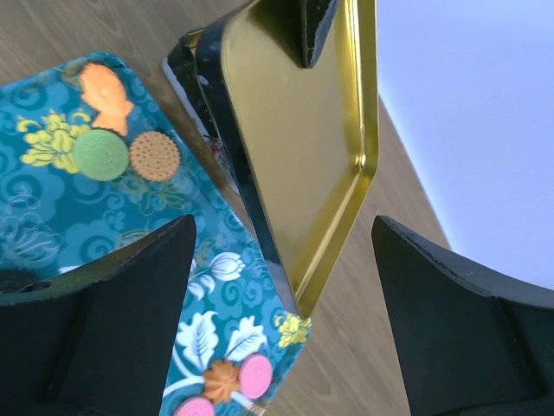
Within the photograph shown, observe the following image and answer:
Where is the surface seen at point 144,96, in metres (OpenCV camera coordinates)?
(-0.129, -0.108, 0.320)

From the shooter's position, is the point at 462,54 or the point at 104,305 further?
the point at 462,54

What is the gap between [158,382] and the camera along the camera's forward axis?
0.108 m

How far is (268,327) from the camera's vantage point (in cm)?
39.7

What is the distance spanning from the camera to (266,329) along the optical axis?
39.5cm

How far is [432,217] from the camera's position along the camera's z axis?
0.733 meters

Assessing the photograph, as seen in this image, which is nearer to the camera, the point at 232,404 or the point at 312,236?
the point at 312,236

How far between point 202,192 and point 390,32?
45.8cm

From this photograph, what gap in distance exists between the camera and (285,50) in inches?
6.74

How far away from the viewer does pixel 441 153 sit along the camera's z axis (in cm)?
67.0

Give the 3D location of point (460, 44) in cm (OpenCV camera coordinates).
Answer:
(28.9, -26.7, 53.9)

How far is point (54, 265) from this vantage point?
0.867 ft

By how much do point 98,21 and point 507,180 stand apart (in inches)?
27.03

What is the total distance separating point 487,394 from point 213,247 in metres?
0.315

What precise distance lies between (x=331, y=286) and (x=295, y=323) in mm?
88

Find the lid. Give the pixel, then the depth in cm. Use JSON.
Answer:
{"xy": [295, 130], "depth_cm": 19.4}

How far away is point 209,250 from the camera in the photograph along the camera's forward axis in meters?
0.358

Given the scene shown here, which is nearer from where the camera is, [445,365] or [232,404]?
[445,365]
